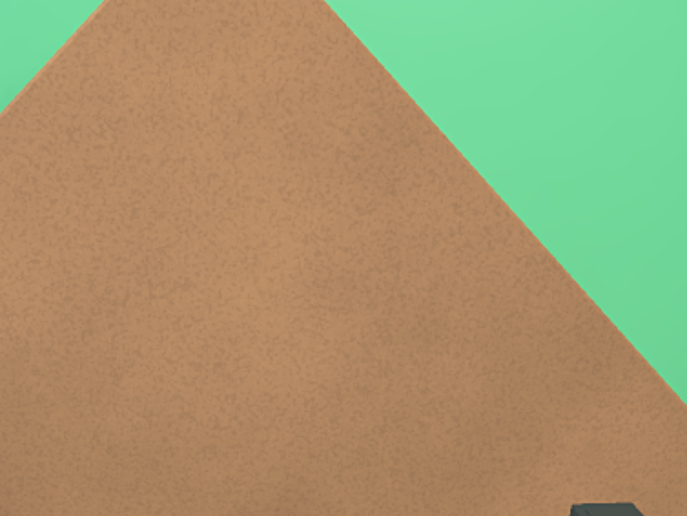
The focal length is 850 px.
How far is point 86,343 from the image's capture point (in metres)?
0.160

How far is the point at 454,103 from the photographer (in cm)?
22.9

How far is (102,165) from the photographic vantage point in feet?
0.506

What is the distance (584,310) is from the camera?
0.572 ft

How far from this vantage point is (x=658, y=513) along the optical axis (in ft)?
0.611

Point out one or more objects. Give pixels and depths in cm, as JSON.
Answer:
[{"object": "box", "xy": [210, 411], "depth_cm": 16.7}]

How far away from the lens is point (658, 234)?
24.5 cm

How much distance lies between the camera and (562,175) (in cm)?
23.7

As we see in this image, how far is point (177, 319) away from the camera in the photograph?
0.162 meters
